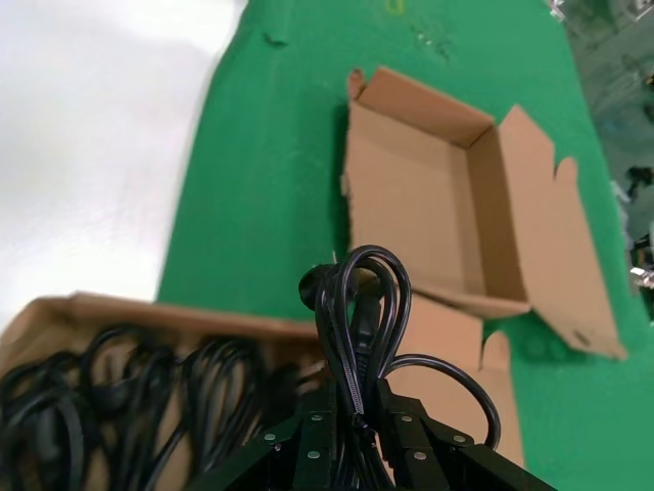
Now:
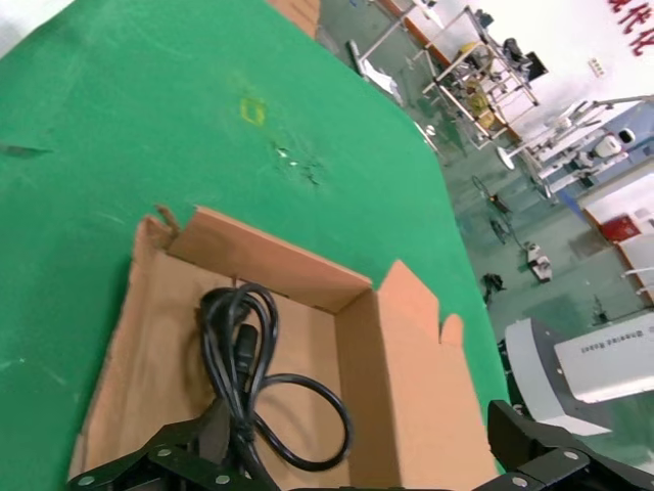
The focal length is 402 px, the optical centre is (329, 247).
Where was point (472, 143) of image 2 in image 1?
[627, 14]
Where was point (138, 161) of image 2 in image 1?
[330, 47]
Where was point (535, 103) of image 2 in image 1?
out of view
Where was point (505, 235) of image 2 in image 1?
out of view
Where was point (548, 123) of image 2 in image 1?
out of view
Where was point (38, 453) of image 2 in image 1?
[318, 193]
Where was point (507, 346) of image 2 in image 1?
[652, 240]
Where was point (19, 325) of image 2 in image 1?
[297, 136]
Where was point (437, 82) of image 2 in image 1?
out of view
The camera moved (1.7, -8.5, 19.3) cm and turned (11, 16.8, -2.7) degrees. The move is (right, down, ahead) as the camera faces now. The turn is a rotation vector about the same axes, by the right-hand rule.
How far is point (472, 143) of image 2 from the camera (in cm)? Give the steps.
In image 1: (627, 14)
Lens distortion: small
Corrected for the turn = (627, 14) rotated by (-11, -16.8, 2.7) degrees = (465, 141)
Disparity in x = 465 - 472 = -7 px, too small to triangulate
Depth by eye: about 441.5 cm
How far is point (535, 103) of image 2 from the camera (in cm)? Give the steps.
In image 1: out of view, so can't triangulate
Depth by eye: about 425.2 cm
